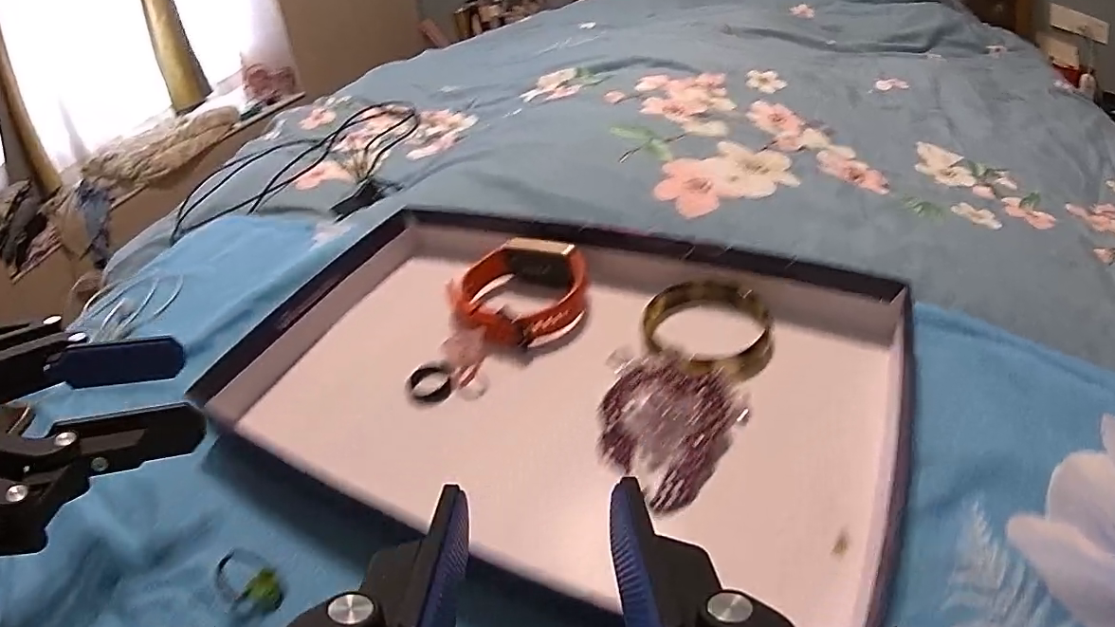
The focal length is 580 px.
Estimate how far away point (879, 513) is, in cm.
17.7
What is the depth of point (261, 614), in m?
0.190
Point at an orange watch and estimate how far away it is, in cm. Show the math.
Position in the image: (551, 264)
Edge pixels: (475, 327), (582, 255)
Apparent span = sqrt((582 - 475)^2 + (327 - 255)^2) = 129 px
True span ≈ 6.6 cm
Distance from the camera = focal length * true span / apparent span = 580 * 6.6 / 129 = 29.7 cm
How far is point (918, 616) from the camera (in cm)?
14.8
